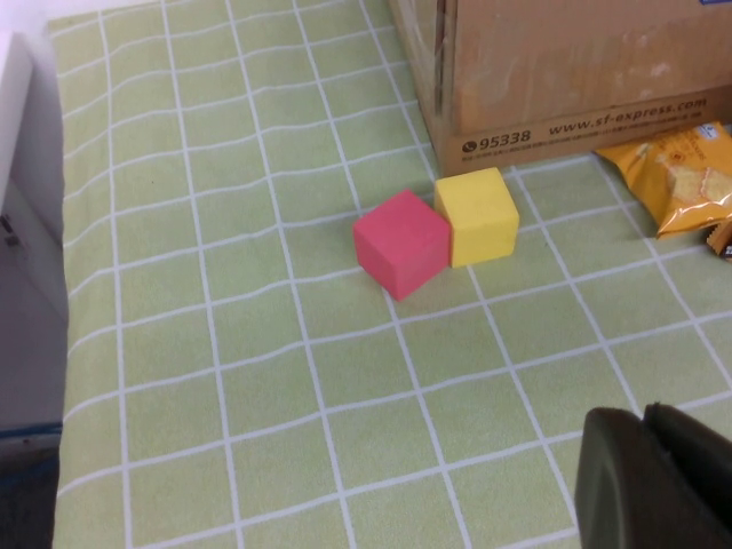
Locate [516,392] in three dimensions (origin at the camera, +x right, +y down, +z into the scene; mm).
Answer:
(78, 56, 352)

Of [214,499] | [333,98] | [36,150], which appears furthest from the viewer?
[36,150]

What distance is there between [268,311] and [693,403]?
226mm

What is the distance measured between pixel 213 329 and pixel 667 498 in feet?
1.08

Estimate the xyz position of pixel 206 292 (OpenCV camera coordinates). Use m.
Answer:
(-0.091, 0.005, 0.403)

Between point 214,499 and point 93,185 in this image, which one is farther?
point 93,185

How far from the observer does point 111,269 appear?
420 millimetres

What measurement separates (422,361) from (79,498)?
0.599 ft

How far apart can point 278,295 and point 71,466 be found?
13.8 cm

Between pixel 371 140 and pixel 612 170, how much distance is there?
0.511ft

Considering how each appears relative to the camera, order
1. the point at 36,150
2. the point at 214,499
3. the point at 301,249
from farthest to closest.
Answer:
the point at 36,150
the point at 301,249
the point at 214,499

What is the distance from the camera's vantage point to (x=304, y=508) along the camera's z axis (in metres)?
0.33

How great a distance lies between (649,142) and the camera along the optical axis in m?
0.41

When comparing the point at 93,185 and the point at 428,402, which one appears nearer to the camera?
the point at 428,402

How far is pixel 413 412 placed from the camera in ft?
1.15

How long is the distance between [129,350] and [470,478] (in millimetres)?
196

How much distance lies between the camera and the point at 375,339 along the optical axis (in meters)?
0.38

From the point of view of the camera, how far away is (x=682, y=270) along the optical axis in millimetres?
387

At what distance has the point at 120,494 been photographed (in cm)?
33.7

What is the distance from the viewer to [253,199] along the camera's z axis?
17.46 inches

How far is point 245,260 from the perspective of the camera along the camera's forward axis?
415 millimetres

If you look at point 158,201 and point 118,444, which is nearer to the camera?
point 118,444

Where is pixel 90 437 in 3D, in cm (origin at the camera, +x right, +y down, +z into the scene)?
(-13.9, 7.9, 35.7)
